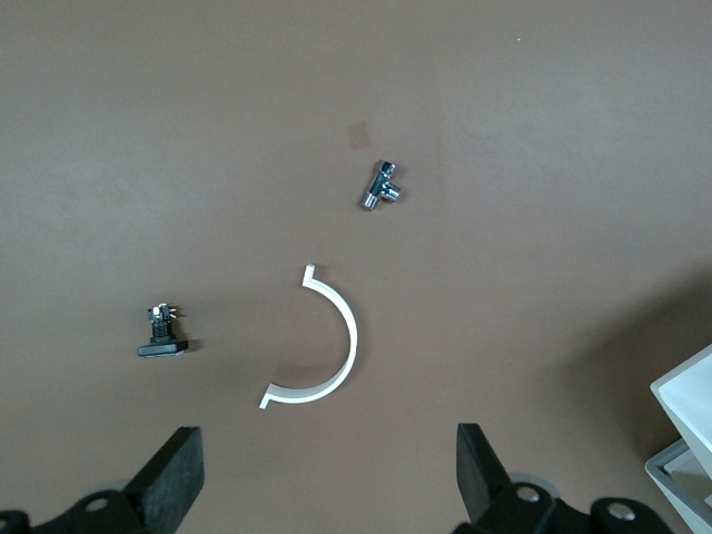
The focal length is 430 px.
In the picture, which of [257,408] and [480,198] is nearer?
[480,198]

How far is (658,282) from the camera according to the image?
531 millimetres

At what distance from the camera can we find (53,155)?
0.523 metres

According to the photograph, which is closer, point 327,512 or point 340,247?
point 340,247

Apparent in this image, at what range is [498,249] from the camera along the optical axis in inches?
20.83

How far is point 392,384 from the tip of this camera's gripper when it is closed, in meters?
0.404

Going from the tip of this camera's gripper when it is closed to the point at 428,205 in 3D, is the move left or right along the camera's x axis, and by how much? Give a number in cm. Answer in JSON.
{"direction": "right", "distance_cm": 9.4}

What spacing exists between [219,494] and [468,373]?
37.4 cm

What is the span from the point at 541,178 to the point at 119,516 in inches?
20.75

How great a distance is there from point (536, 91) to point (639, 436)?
0.459 metres

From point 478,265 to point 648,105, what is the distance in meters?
0.270

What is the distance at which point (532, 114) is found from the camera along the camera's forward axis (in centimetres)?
50.6

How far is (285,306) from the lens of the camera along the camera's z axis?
54.4 cm

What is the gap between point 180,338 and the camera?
551 mm

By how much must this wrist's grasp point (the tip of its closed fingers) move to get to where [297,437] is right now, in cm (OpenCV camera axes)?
(-7.1, 15.7, 40.4)

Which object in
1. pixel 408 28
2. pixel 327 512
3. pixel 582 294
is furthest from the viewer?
pixel 327 512

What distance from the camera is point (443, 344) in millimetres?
547

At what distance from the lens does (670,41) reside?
1.612 ft

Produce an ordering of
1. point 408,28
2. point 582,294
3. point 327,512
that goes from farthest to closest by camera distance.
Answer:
1. point 327,512
2. point 582,294
3. point 408,28

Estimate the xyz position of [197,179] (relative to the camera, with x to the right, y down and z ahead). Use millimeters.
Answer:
(-197, -112, 524)

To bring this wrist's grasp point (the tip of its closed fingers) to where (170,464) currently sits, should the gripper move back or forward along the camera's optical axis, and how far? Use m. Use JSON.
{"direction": "back", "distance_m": 0.040}

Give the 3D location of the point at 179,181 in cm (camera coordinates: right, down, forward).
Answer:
(-22.0, -11.0, 52.5)

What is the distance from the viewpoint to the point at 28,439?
575 mm

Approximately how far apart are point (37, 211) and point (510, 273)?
0.593 metres

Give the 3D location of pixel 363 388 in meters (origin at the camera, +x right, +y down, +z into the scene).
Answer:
(0.005, 0.151, 0.557)

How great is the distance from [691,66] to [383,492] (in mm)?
645

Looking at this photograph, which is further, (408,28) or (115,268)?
(115,268)
